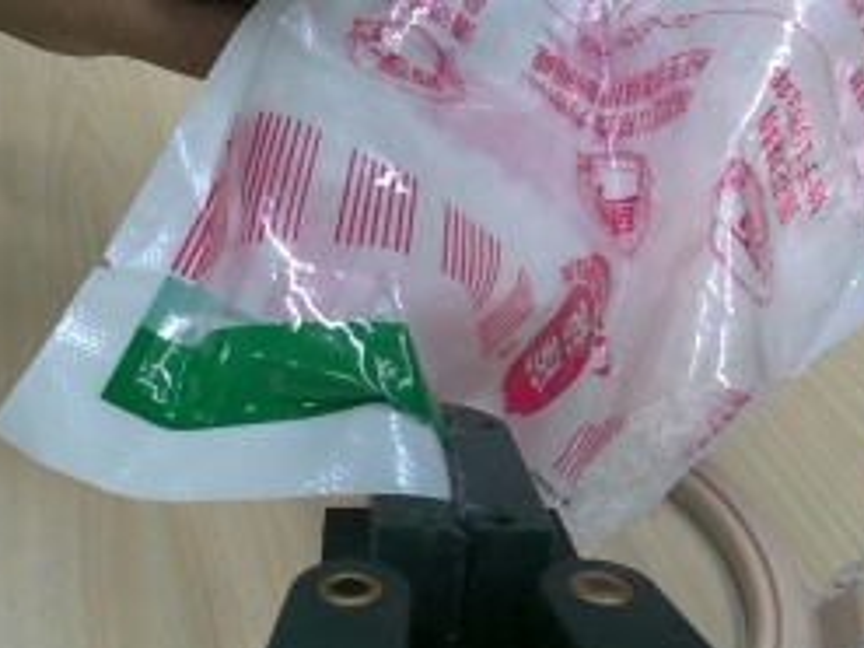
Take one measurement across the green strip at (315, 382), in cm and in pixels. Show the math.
Actual size ≈ 4.4 cm
Edges: (126, 345), (431, 406)
Size in the image = √((431 − 126)² + (406 − 345)²) = 311 px
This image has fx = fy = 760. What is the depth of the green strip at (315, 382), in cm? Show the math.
Distance = focal length × actual size ÷ size in the image = 760 × 4.4 ÷ 311 = 10.8 cm
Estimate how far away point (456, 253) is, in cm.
12.0
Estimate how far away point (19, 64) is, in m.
0.384
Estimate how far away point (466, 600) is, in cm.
8.3
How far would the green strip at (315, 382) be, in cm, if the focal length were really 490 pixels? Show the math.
Distance = focal length × actual size ÷ size in the image = 490 × 4.4 ÷ 311 = 6.9 cm
